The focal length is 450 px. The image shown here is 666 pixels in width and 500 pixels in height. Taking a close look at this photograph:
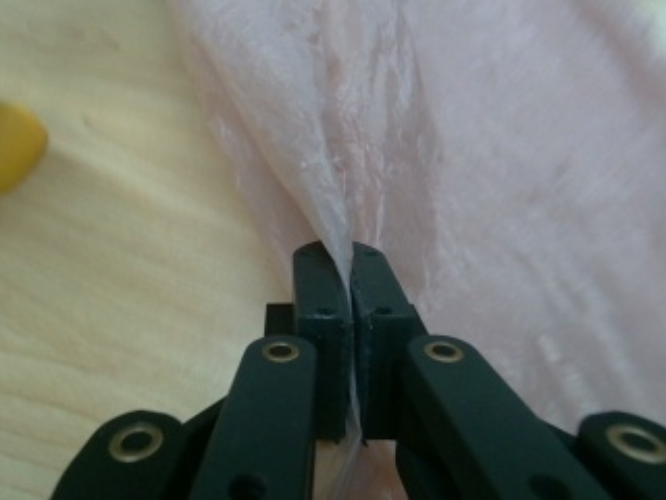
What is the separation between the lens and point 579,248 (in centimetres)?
17.7

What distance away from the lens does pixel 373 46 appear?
7.89 inches

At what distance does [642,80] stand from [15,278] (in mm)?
289

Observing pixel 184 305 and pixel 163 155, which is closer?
pixel 184 305

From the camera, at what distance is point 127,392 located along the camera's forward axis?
0.468ft

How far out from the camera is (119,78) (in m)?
0.217

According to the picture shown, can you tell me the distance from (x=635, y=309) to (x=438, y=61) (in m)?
0.140

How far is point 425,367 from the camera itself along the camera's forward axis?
0.221ft

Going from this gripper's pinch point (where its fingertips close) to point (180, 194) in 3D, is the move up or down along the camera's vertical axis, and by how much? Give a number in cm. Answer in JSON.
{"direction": "up", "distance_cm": 2.9}

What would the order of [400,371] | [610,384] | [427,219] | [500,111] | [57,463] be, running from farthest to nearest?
[500,111], [427,219], [610,384], [57,463], [400,371]

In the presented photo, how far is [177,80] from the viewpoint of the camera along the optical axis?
0.218 m

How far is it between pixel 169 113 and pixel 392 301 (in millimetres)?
167

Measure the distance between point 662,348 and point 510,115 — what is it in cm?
11.1

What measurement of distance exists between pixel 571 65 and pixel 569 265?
115 mm

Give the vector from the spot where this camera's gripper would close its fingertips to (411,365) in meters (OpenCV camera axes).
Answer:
(0.013, 0.011, -0.043)

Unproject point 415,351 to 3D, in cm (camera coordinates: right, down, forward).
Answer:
(1.3, 1.6, 7.2)

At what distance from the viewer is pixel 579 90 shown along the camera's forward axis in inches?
8.71

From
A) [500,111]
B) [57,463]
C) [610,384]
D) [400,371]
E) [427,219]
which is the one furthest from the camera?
[500,111]

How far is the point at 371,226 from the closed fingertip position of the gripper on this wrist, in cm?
5.2

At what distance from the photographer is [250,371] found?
64 mm

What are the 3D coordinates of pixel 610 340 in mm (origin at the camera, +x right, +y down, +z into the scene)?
(93, 30, 160)

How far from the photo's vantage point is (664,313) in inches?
6.51

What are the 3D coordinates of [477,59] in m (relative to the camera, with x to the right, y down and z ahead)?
(0.071, -0.094, 0.230)

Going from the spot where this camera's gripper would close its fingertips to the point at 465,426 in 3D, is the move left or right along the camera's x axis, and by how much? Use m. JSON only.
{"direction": "right", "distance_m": 0.017}

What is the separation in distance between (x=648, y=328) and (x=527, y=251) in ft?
0.148

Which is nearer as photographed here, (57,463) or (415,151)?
(57,463)

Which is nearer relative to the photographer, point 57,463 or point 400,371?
point 400,371
